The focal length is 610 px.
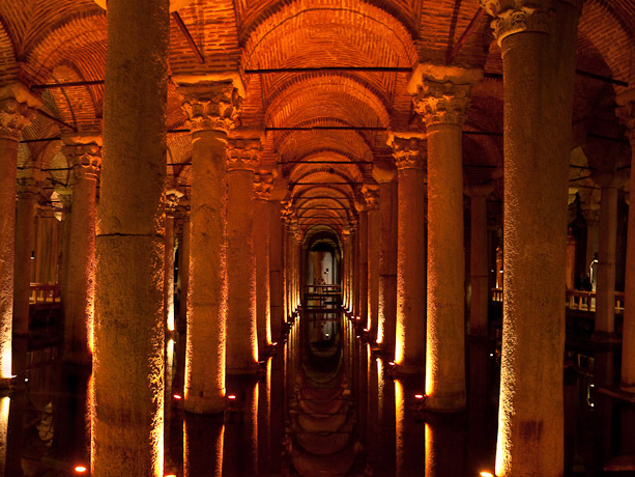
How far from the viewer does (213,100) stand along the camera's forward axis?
8.56 meters

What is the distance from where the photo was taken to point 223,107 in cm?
854

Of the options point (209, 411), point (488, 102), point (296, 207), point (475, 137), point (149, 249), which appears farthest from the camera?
point (296, 207)

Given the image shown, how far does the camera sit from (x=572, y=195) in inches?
980

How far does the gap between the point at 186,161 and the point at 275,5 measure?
11943mm

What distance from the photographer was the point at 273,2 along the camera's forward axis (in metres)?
9.21

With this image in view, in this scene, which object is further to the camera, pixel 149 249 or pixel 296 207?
pixel 296 207

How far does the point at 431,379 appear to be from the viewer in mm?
8812

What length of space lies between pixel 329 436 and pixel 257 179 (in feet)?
27.0

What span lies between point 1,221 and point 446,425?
7.73 metres

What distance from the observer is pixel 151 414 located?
193 inches

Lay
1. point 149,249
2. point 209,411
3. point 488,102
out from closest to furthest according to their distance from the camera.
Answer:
point 149,249, point 209,411, point 488,102

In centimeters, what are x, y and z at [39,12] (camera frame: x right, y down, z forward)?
(-466, -379, 1032)

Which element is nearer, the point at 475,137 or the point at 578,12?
the point at 578,12

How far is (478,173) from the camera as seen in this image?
766 inches

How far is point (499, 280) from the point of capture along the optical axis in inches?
1137

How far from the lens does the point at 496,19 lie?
535cm

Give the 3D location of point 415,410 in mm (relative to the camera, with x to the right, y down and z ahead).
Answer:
(1484, 2578, 9113)

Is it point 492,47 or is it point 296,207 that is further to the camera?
point 296,207

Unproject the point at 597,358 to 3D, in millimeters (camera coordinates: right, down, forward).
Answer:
(6396, 2734, 13765)

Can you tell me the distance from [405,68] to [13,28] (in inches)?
257

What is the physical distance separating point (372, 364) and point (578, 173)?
11.5 m

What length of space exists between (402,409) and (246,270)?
3.53m
